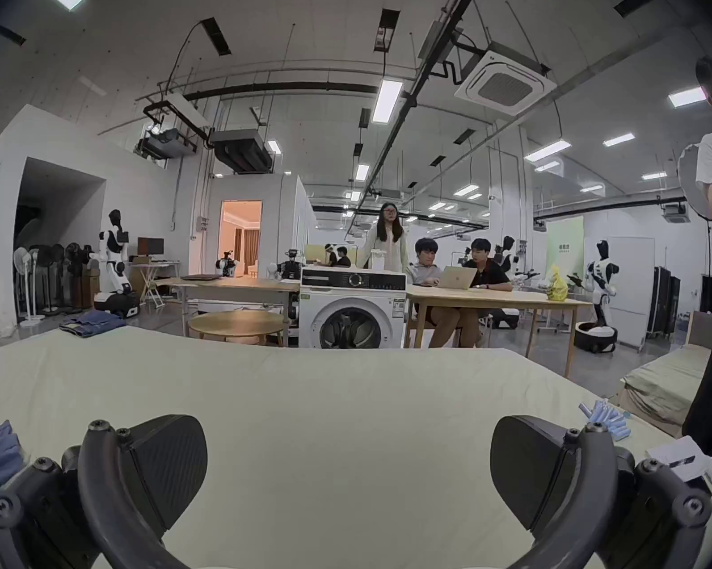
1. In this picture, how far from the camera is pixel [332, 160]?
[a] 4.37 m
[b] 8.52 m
b
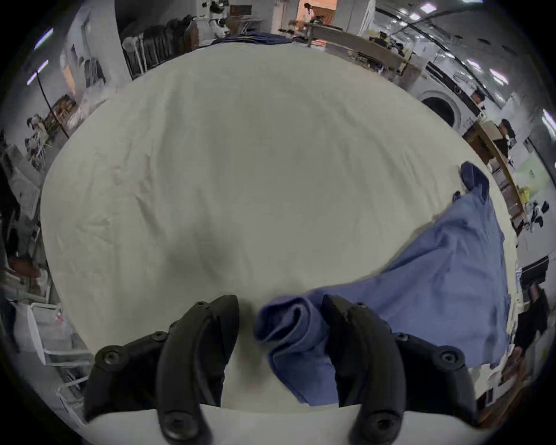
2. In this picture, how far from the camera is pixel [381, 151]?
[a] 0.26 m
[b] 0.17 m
b
